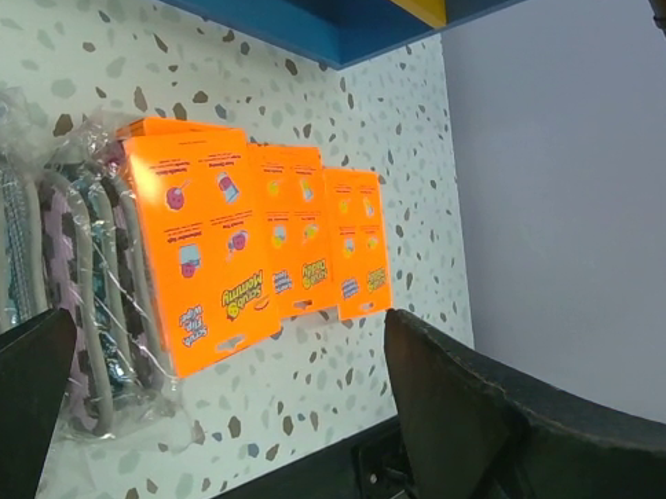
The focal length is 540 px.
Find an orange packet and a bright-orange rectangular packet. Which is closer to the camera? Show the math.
Orange packet: pixel (190, 179), depth ~ 34.8 cm
Bright-orange rectangular packet: pixel (289, 175), depth ~ 48.9 cm
Comparison: 34.8 < 48.9
Answer: orange packet
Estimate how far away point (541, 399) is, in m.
0.08
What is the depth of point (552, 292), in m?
0.80
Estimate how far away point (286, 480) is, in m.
0.50
